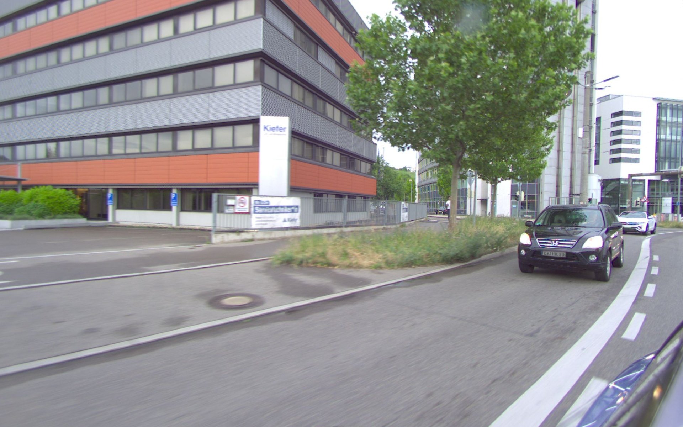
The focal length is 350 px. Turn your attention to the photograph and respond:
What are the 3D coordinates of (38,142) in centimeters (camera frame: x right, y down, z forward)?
(-2762, -594, 3274)

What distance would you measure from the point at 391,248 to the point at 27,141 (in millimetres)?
38382

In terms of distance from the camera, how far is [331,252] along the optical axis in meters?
9.17

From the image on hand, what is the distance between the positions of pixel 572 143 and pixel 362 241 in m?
52.5

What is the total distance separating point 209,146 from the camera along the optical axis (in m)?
24.0

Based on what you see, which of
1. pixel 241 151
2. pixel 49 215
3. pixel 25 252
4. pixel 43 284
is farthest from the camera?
pixel 49 215

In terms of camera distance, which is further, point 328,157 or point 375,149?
point 375,149

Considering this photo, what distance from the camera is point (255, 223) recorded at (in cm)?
1313

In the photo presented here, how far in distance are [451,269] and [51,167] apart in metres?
35.9

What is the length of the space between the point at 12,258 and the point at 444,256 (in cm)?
1058

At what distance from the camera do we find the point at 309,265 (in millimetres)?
8584

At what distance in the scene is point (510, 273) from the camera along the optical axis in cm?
830

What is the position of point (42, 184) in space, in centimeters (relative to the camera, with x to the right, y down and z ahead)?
(-2623, -216, 3150)

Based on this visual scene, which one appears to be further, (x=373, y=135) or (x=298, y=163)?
(x=298, y=163)

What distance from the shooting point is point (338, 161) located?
1333 inches

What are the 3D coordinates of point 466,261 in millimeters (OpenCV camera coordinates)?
(3670, 1402, 9991)

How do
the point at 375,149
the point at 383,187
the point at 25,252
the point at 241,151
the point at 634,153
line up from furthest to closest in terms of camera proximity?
the point at 634,153 > the point at 383,187 > the point at 375,149 > the point at 241,151 > the point at 25,252

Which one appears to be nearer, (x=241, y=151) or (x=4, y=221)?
(x=241, y=151)

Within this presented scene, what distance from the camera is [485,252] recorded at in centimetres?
1115

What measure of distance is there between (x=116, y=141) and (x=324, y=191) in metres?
17.1

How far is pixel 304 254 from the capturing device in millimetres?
8711

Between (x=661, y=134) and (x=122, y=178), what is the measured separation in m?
90.8

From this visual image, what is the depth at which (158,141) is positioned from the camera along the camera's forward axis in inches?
1029
